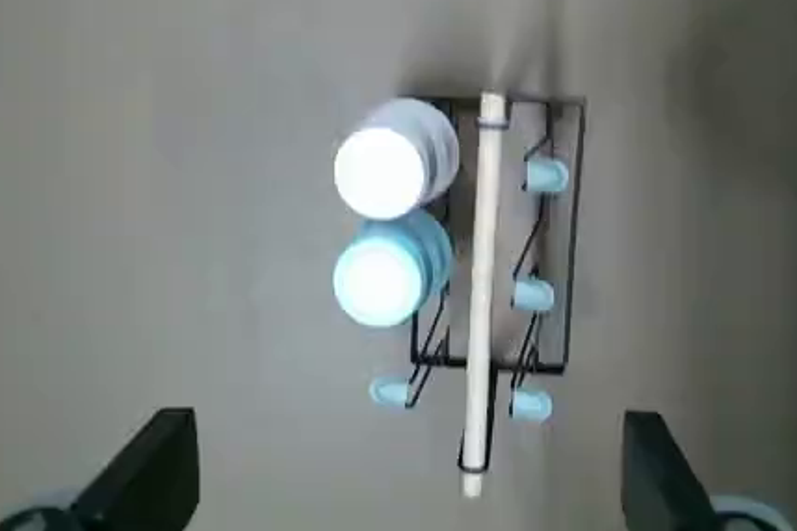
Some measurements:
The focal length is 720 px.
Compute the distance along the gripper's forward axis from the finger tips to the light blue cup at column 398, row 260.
278 mm or so.
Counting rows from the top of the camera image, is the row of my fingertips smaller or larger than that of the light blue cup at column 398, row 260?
The row number is larger for the fingertips.
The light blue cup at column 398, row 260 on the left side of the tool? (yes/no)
Yes.
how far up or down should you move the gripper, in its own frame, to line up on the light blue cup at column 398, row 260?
Move the gripper 30 mm down.
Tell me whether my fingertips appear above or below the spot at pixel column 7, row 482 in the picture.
The fingertips appear above the spot at pixel column 7, row 482 in the picture.
